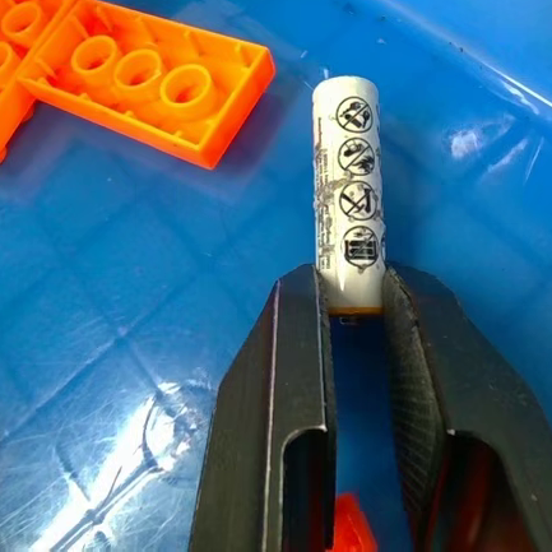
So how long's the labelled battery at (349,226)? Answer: 5 cm
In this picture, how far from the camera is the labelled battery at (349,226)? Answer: 10 cm
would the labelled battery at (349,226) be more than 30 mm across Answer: no
